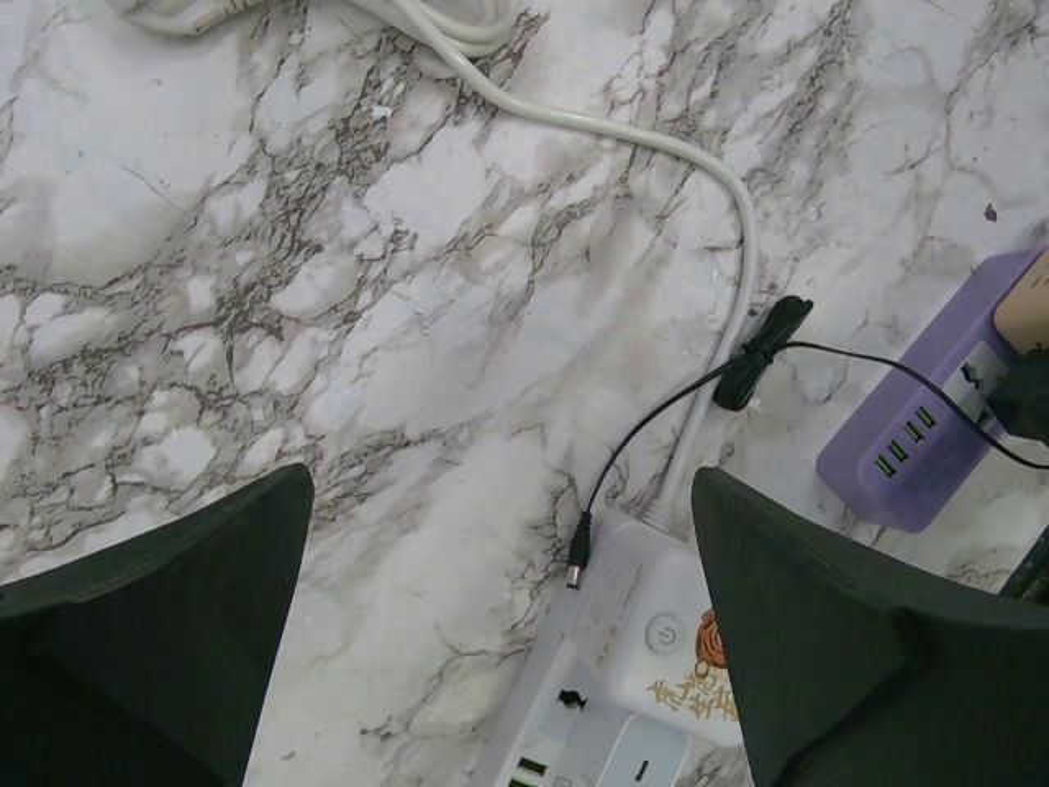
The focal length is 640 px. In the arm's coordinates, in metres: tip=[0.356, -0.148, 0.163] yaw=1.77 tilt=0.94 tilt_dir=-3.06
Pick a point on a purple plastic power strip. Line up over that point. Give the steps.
Purple plastic power strip: pixel (902, 458)
Spot straight below the gripper: (464, 460)
Error right in the image ≈ 0.205 m
Error up in the image ≈ -0.001 m
Image right, in the arm's axes = (cos(yaw), sin(yaw)) = (cos(1.77), sin(1.77)) = (-0.198, 0.980)
Image up, in the arm's axes = (-sin(yaw), cos(yaw)) = (-0.980, -0.198)
Move = error right * image right + error up * image up = 0.205 * (-0.198, 0.980) + (-0.001) * (-0.980, -0.198) = (-0.040, 0.201) m
Target = tip + move = (0.356, -0.148) + (-0.040, 0.201) = (0.316, 0.053) m
Distance to move = sqrt((-0.040)^2 + 0.201^2) = 0.205 m
Lined up before moving (within 0.02 m)? 0.205 >= 0.02, so no
